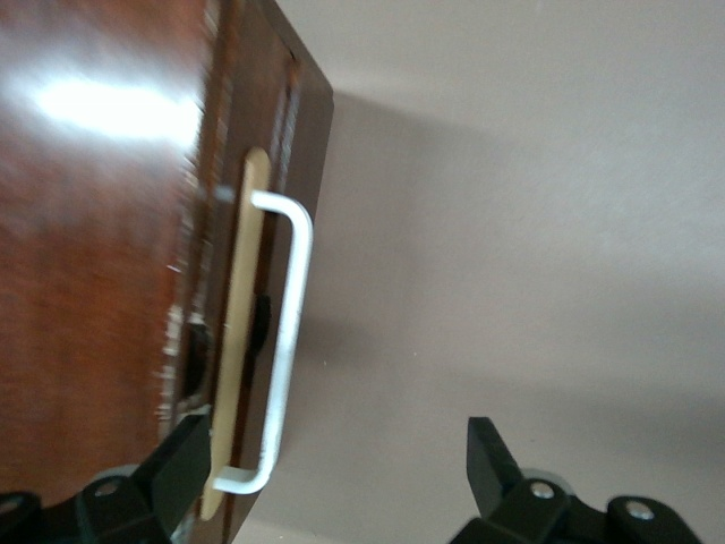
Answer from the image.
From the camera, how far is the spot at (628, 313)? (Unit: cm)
35.5 centimetres
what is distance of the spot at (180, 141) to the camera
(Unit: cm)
16.3 centimetres
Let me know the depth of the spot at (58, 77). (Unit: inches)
6.5 inches
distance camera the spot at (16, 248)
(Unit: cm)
17.7 centimetres
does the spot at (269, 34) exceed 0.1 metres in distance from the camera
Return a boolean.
true
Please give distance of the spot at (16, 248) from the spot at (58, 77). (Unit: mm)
70 millimetres
